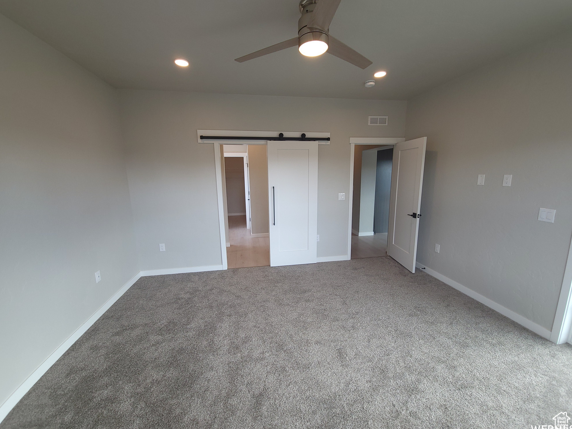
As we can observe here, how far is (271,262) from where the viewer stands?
349 centimetres

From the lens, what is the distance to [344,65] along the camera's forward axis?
7.34ft

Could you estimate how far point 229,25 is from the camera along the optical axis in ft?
5.42

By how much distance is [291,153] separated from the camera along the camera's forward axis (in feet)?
10.7

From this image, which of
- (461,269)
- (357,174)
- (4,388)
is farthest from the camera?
(357,174)

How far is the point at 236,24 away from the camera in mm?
1643

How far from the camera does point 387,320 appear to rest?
219 centimetres

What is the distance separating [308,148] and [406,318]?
96.7 inches

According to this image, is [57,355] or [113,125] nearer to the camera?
[57,355]

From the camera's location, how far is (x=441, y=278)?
2.97 meters

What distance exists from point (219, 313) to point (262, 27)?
2.64m

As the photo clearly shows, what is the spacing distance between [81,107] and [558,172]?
14.4 feet

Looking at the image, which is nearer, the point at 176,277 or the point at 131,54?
the point at 131,54

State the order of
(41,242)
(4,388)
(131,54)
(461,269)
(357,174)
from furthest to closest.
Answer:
(357,174) > (461,269) > (131,54) > (41,242) > (4,388)

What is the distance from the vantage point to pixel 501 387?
1.49 metres

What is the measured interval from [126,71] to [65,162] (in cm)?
116

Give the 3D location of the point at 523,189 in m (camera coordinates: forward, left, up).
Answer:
(2.06, -2.21, 0.24)

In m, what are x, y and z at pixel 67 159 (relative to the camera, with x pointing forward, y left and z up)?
(1.98, 1.99, 0.50)

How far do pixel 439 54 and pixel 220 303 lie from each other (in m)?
3.40

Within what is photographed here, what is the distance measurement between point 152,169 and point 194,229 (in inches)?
39.4

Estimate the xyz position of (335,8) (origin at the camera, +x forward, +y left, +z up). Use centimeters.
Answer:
(114, -26, 107)

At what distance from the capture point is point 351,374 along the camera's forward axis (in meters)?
1.60

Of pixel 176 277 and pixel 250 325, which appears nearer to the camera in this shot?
pixel 250 325
